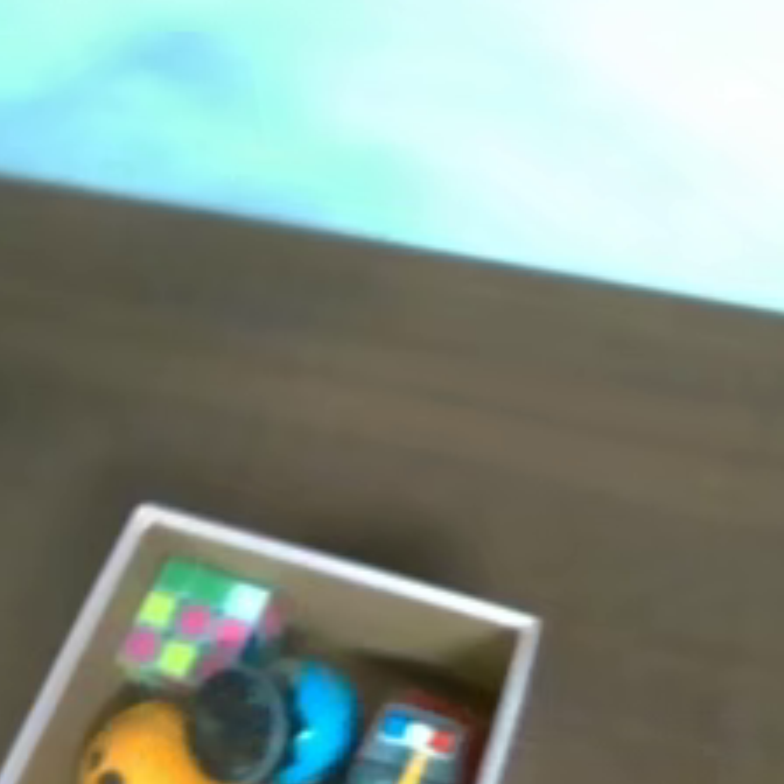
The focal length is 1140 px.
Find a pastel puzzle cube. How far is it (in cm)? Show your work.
Position in the image: (204, 628)
Edge pixels: (137, 611), (266, 654)
Size in pixels = √((266 − 137)² + (654 − 611)²) = 136 px
Physical size ≈ 6.5 cm
Distance = focal length × physical size / size in pixels = 1140 × 6.5 / 136 = 54.5 cm
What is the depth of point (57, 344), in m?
0.71
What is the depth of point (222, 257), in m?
0.74
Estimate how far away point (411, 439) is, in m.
0.66
